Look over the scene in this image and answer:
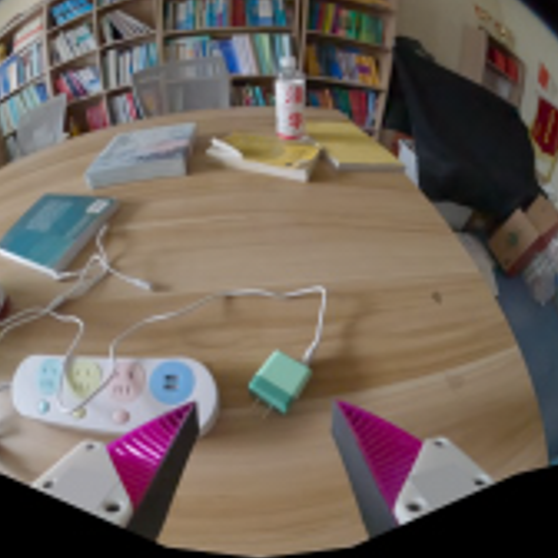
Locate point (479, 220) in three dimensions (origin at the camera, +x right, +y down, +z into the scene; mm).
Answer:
(1462, -439, 1692)

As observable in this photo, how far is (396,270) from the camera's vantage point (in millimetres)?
375

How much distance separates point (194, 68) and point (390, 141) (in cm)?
143.0

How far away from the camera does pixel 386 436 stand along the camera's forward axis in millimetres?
106

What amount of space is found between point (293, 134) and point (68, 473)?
65.0cm

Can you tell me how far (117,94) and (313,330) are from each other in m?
1.97

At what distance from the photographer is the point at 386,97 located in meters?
1.62

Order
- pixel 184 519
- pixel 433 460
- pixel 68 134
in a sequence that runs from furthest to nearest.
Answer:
pixel 68 134 > pixel 184 519 > pixel 433 460

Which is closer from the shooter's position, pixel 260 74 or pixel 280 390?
pixel 280 390

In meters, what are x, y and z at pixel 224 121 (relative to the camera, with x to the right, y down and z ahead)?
(-0.149, -0.455, 0.735)

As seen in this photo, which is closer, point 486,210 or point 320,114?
point 320,114

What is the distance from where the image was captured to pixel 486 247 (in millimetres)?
1650

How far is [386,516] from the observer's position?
0.06m

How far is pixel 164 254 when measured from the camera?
36.9 centimetres

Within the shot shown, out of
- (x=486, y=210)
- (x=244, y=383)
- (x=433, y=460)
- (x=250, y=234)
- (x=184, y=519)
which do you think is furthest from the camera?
(x=486, y=210)

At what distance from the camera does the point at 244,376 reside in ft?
0.87

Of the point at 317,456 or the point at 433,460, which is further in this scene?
the point at 317,456

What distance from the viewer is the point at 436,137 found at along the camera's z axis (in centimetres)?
136.9

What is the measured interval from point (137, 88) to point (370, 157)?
107.4 cm

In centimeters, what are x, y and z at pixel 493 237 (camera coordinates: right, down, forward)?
(145.5, -30.2, 154.0)

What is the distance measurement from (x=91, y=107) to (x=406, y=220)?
202.5cm

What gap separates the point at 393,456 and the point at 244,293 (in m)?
0.26

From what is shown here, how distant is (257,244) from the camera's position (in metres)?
0.39
